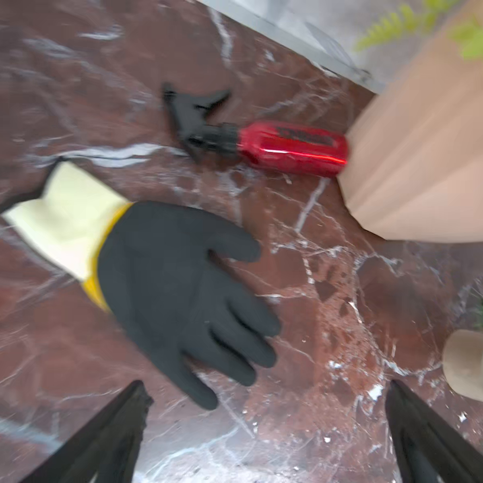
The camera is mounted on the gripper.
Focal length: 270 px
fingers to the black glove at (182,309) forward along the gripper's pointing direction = 114 mm
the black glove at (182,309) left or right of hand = left
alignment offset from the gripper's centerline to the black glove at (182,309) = left by 68 mm; down by 61 mm
